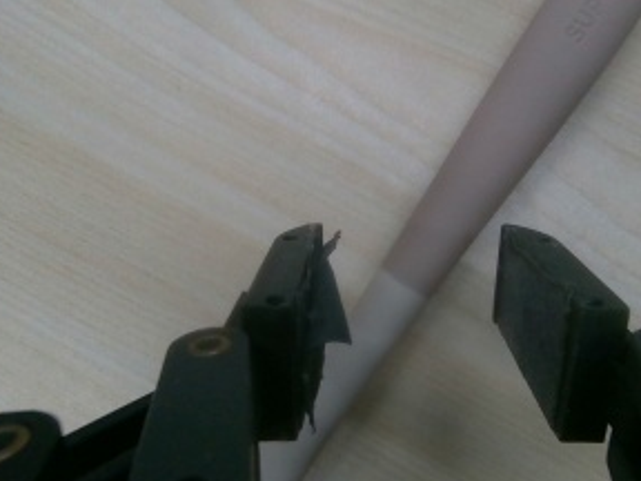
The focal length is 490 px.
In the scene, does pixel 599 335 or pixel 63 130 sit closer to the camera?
pixel 599 335

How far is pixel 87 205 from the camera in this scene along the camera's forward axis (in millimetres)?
154

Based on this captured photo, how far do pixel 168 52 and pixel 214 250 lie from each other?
6.4 centimetres

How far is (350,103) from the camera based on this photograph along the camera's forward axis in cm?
14.5

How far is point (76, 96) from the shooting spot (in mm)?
157

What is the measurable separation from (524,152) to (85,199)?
0.418 ft

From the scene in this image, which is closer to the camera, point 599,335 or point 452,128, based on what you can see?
point 599,335

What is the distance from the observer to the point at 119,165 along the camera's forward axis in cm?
15.3

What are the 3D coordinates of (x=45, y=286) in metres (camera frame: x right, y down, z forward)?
(-0.082, 0.014, 0.155)

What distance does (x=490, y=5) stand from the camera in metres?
0.141

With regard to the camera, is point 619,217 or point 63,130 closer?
point 619,217

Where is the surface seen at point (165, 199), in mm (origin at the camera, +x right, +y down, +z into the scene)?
(-46, -13, 151)

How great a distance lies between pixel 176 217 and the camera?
150 millimetres

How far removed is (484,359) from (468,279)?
0.023 meters

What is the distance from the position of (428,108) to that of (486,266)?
0.164ft

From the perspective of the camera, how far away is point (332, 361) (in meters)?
0.107

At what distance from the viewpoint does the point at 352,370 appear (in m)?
0.107

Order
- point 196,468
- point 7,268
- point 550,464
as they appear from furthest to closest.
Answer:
1. point 7,268
2. point 550,464
3. point 196,468

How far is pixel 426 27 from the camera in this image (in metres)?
0.143

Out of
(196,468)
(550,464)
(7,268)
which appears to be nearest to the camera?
(196,468)

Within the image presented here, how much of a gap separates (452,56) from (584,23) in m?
0.043

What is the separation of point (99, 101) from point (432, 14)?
10.6 cm

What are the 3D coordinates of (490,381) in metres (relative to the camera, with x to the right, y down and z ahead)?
(0.049, 0.040, 0.135)
